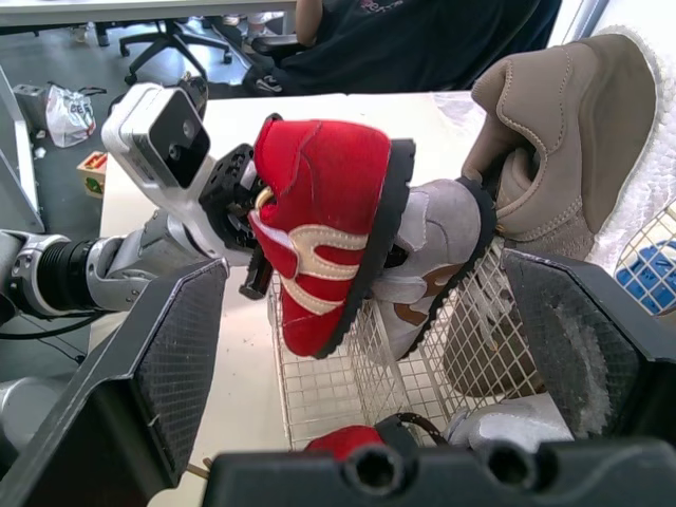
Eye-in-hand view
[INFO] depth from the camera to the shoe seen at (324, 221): 17.3 centimeters
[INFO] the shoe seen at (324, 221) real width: 6.2 centimeters
